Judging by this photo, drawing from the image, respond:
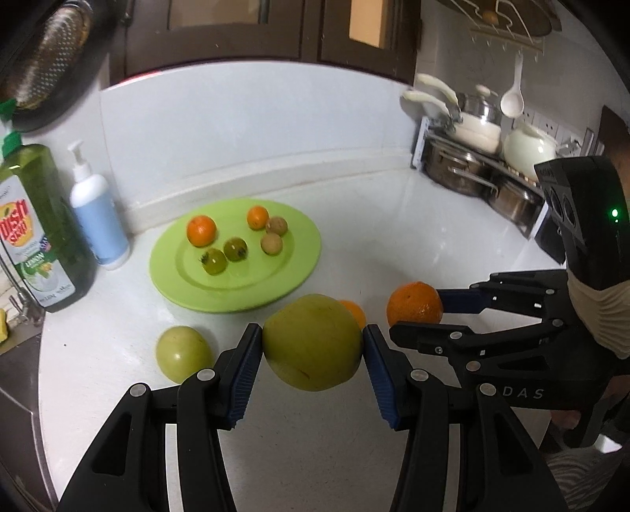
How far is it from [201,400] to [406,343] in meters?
0.126

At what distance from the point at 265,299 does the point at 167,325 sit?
4.33 inches

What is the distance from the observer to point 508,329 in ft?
0.754

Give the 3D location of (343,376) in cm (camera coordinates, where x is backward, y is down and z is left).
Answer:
(-10.1, 5.0, -1.4)

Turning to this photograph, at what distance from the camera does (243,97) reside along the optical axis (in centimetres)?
30.9

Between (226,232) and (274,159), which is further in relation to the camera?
(274,159)

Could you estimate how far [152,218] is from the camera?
1.088 ft

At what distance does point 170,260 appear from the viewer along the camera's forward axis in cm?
26.4

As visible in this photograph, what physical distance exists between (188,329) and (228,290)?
0.077 m

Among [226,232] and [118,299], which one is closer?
[118,299]

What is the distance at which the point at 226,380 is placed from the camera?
73 mm

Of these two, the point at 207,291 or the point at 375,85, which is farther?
the point at 375,85

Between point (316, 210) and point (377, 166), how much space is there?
0.279m

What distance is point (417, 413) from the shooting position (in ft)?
0.199

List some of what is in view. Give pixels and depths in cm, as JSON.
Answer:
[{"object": "large yellow-green fruit", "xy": [312, 343], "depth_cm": 9.8}]

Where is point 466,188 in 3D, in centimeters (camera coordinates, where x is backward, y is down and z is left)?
(-52.0, -20.8, -40.9)

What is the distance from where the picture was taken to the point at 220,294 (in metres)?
0.233

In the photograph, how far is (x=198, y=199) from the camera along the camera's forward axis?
36.5cm
